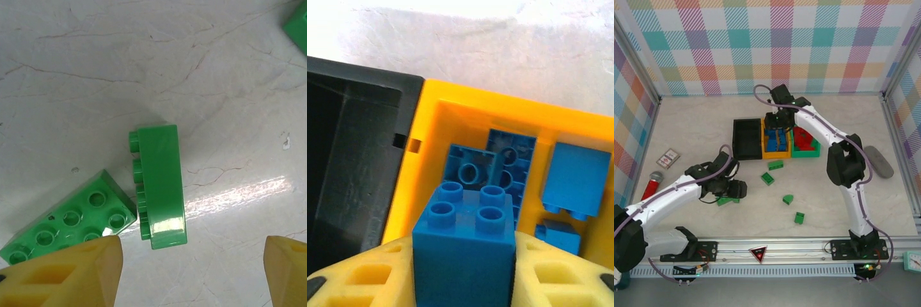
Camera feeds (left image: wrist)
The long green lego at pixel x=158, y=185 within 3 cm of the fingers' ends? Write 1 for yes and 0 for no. 0
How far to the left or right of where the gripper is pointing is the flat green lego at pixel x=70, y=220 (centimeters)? 6.3 cm to the left
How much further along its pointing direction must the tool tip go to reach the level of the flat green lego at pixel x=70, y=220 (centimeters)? 3.3 cm
